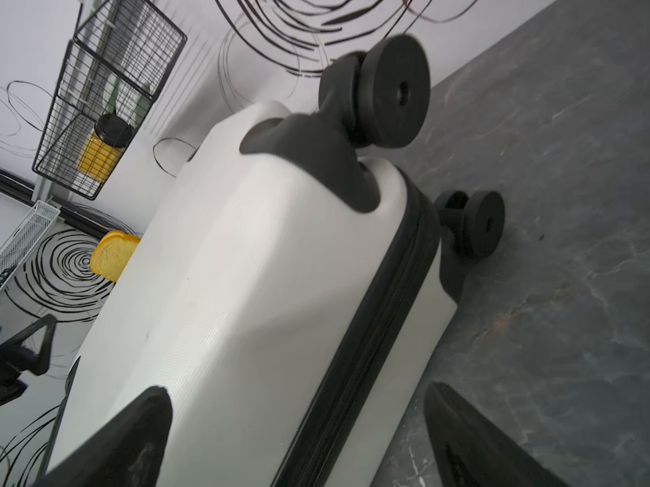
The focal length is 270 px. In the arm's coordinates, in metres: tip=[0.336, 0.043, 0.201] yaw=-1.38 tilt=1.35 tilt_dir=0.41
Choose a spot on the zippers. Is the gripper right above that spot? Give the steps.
Zippers: at (374, 304)
Going straight down, the gripper lands at: (485, 472)
Error right in the image ≈ 0.008 m, ignoring height (the point only appears left of the landing spot because of the viewpoint)
Error up in the image ≈ 0.061 m
Image right, in the arm's axes = (cos(yaw), sin(yaw)) = (cos(-1.38), sin(-1.38)) = (0.190, -0.982)
Image up, in the arm's axes = (-sin(yaw), cos(yaw)) = (0.982, 0.190)
Move = error right · image right + error up · image up = 0.008 · (0.190, -0.982) + 0.061 · (0.982, 0.190) = (0.061, 0.004) m
Target = tip + move = (0.336, 0.043) + (0.061, 0.004) = (0.397, 0.047) m
Length of the move = √(0.061² + 0.004²) = 0.061 m
Lined up (within 0.02 m)? 0.061 ≥ 0.02, so no
